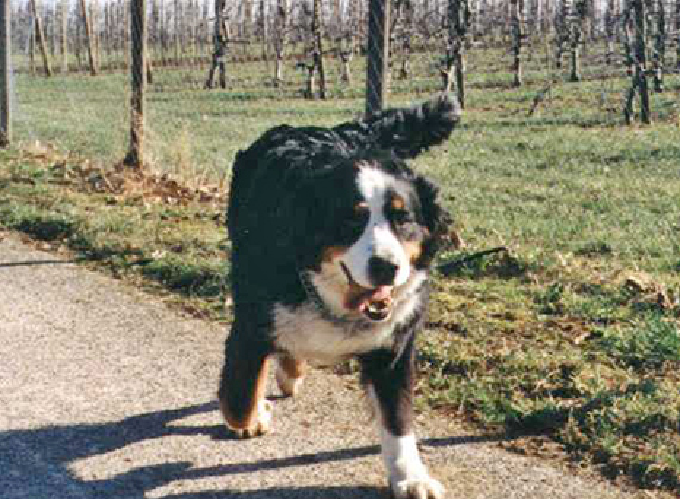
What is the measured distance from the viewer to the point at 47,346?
5.44 m

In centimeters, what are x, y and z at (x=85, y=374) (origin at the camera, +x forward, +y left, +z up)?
(500, 125, -61)

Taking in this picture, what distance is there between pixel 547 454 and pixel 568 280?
2.44m

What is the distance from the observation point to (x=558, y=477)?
384 cm

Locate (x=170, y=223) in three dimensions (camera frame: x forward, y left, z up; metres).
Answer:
(8.12, 1.35, 0.20)

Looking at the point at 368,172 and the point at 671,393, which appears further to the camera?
the point at 671,393

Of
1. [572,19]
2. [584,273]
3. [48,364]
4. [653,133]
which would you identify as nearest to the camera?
[48,364]

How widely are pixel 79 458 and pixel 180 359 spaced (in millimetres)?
1281

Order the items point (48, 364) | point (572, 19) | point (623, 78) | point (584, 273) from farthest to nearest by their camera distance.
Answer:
point (572, 19) > point (623, 78) > point (584, 273) > point (48, 364)

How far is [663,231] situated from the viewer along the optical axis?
9156 mm

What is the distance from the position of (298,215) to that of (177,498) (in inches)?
43.6

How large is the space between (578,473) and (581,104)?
19.3m

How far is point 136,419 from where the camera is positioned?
4402 millimetres

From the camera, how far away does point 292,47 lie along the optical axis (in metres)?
41.3

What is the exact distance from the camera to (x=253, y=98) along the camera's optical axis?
27.2 metres

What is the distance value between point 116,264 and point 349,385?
283cm

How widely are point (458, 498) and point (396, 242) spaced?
3.29 feet

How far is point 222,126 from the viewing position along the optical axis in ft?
64.3

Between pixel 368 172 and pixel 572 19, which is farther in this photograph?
pixel 572 19

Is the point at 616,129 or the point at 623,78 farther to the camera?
the point at 623,78

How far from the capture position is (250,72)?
122 ft

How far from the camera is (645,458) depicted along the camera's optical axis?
392cm

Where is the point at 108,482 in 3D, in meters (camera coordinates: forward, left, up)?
(3.78, 0.86, -0.87)
